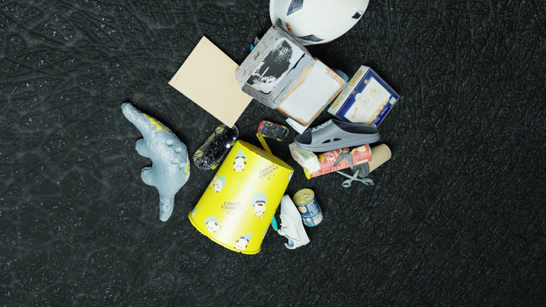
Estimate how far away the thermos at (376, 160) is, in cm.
134.6
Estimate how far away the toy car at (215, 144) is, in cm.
110.9
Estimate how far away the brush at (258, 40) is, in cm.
106.3
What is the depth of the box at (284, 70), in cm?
104.6
